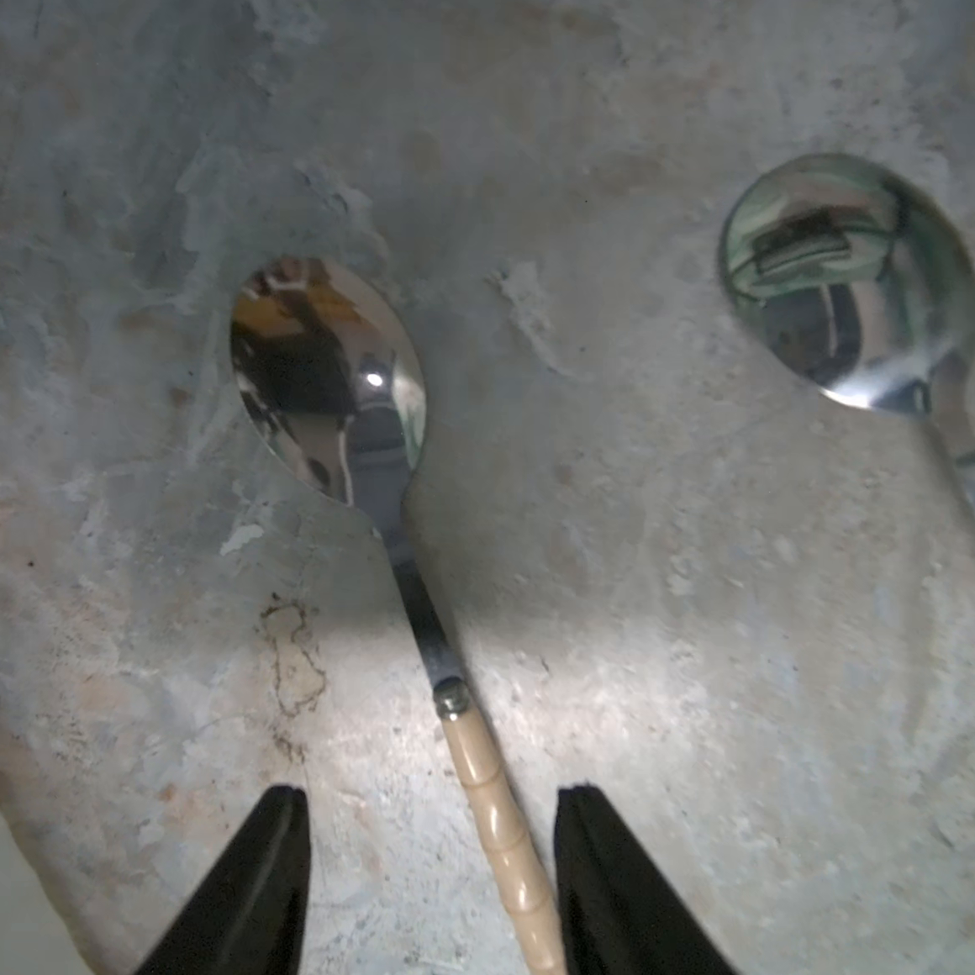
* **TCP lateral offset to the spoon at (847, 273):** 0.087 meters right
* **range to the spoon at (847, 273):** 0.119 meters
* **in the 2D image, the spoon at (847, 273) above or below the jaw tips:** above
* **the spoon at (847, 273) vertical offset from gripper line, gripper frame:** 0.073 meters up
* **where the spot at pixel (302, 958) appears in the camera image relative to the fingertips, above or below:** below
